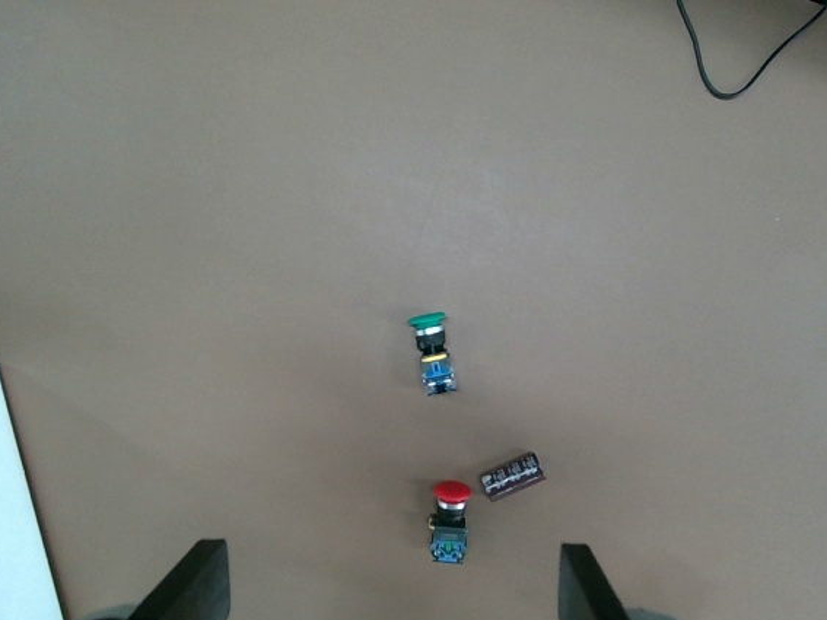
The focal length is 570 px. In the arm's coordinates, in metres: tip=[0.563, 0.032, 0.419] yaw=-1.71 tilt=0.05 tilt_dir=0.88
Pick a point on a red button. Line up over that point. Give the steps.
Red button: at (451, 492)
Where the gripper would land: (439, 378)
Gap right in the picture ≈ 0.010 m
Gap up in the picture ≈ -0.117 m
Picture right, in the arm's axes = (cos(yaw), sin(yaw)) = (cos(-1.71), sin(-1.71)) = (-0.139, -0.990)
Picture up, in the arm's axes = (-sin(yaw), cos(yaw)) = (0.990, -0.139)
Move = gap right · picture right + gap up · picture up = 0.010 · (-0.139, -0.990) + (-0.117) · (0.990, -0.139) = (-0.117, 0.006) m
New position = tip + move = (0.563, 0.032) + (-0.117, 0.006) = (0.446, 0.038) m
Distance to move = √((-0.117)² + 0.006²) = 0.117 m
Lined up before the move (within 0.02 m)? 0.117 ≥ 0.02, so no
